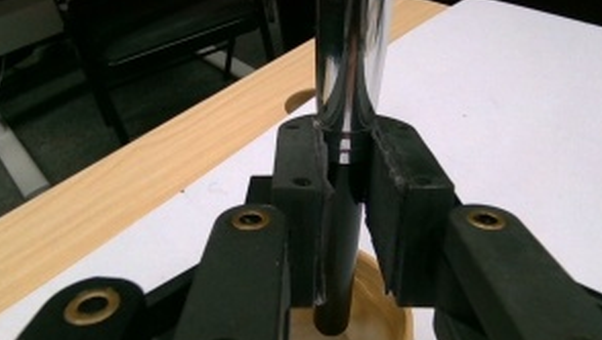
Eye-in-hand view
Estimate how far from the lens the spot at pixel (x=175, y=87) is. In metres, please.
1.533
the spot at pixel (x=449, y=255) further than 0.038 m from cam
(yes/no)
yes
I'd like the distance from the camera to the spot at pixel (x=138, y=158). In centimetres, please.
36.8
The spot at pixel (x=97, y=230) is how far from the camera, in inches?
12.5
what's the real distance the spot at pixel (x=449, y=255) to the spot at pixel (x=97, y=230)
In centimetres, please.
29.6
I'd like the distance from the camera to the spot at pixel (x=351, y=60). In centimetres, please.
8.6
